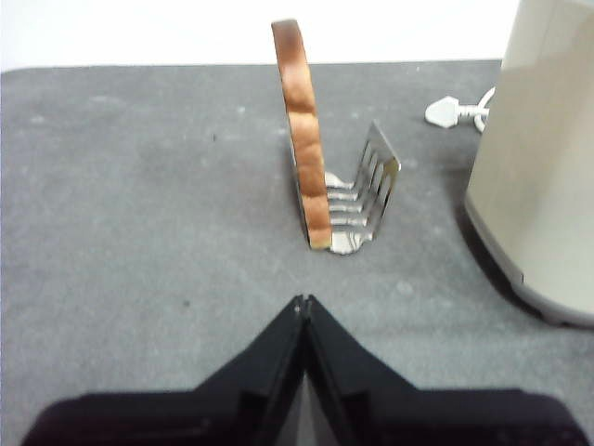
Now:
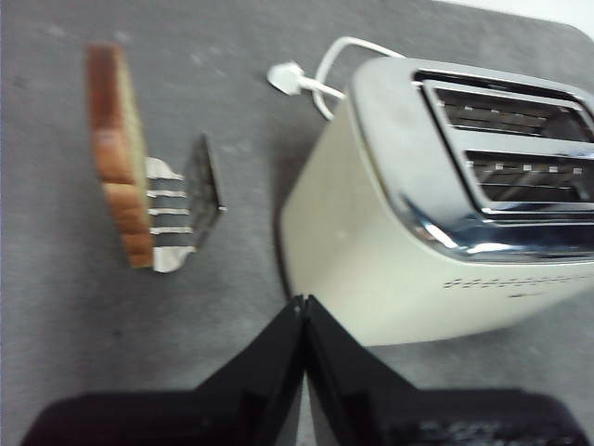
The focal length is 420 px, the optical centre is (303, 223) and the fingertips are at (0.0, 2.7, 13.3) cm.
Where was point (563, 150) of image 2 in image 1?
out of view
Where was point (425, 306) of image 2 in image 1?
out of view
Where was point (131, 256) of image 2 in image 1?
[310, 232]
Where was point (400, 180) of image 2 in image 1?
out of view
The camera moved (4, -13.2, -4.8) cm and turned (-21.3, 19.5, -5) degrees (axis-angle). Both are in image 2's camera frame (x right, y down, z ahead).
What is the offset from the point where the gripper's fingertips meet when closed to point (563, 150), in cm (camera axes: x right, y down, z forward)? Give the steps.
In image 1: out of view, so can't triangulate
Depth by eye ≈ 28.3 cm
Right of the camera ≈ 17.4 cm
Down from the camera ≈ -4.8 cm
Offset = (right, down, depth) - fingertips = (17.4, -4.8, 28.3) - (0.0, 2.7, 13.3) = (17.4, -7.5, 15.0) cm
Would closing now pinch that exact spot? no
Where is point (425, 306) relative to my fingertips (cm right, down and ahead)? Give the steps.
In image 1: out of view, so can't triangulate
Depth by eye ≈ 26.7 cm
Right of the camera = (x - centre x) × depth / focal length = (425 - 303) × 26.7 / 420 = 7.8 cm
Down from the camera = (y - centre y) × depth / focal length = (306 - 223) × 26.7 / 420 = 5.3 cm
Offset = (right, down, depth) - fingertips = (7.8, 5.3, 26.7) - (0.0, 2.7, 13.3) = (7.8, 2.6, 13.4) cm
Would closing now pinch that exact spot? no
